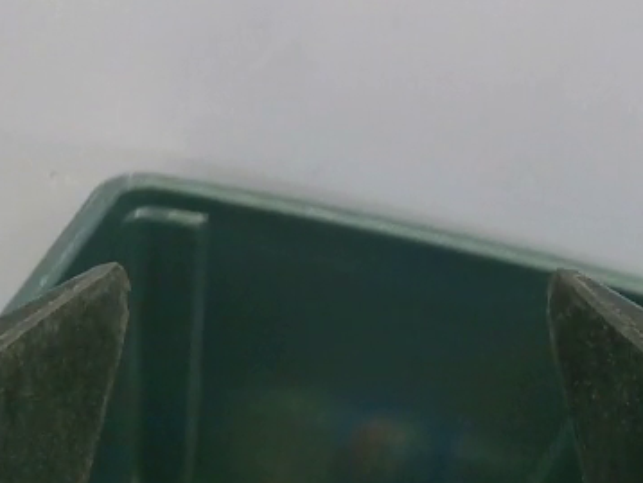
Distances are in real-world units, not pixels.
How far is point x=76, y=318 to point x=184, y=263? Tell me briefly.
Somewhere around 8.9 inches.

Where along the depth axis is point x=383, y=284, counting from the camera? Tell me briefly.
About 13.8 inches.

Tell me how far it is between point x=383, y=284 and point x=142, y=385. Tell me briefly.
The distance is about 5.3 inches.

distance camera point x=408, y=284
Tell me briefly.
It's about 13.7 inches away.

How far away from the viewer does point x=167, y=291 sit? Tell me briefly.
Maybe 14.1 inches.

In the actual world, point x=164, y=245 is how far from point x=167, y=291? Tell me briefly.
I'd say 1.1 inches.

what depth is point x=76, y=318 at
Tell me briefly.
It's roughly 5.0 inches from the lens.

